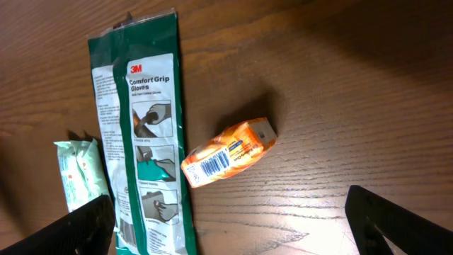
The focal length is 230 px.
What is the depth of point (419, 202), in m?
0.172
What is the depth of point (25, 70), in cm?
35.9
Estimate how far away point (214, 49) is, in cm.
22.4
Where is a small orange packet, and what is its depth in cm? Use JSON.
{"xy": [233, 151], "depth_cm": 17.2}
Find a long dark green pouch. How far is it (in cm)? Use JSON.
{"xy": [134, 49], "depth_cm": 25.3}
